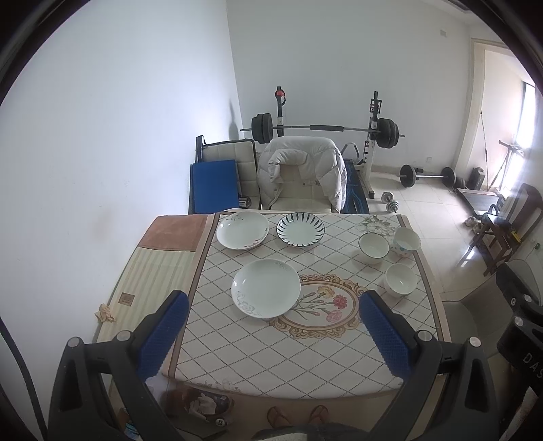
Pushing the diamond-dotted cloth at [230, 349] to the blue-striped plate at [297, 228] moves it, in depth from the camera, farther
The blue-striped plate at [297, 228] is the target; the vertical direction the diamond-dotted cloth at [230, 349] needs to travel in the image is up.
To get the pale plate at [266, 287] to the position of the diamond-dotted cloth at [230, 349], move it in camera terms 0.09 m to the left, 0.14 m down and 0.13 m back.
